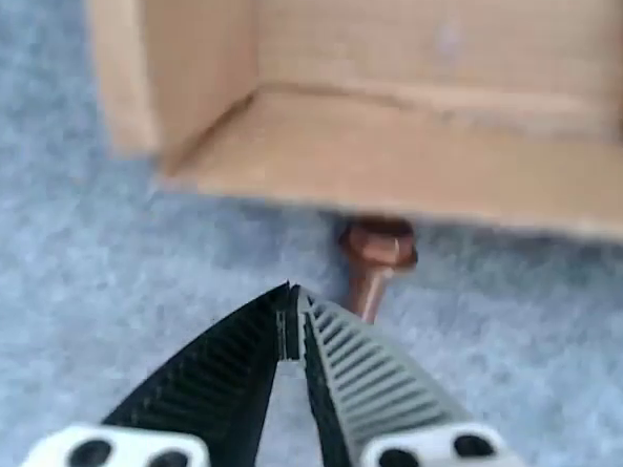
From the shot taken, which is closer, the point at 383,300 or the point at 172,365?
the point at 172,365

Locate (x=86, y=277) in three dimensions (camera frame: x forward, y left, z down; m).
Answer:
(0.130, 0.061, 0.012)

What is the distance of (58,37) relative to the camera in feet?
0.325

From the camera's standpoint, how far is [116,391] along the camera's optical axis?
15.1 centimetres

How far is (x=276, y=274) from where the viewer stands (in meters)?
0.129

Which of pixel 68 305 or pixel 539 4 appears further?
pixel 68 305

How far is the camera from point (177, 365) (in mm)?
97

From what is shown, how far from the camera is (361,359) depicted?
3.89 inches

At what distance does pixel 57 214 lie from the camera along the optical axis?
0.394ft

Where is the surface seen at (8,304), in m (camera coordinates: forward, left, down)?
(0.135, 0.085, 0.020)

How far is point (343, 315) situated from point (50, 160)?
0.257 feet

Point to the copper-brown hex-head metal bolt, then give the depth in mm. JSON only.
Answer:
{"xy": [378, 247], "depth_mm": 112}

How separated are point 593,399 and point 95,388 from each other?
155mm

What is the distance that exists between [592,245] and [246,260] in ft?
0.293

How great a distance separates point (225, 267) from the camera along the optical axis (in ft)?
0.419

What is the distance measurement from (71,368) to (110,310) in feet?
0.091

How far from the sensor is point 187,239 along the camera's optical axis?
12.4cm
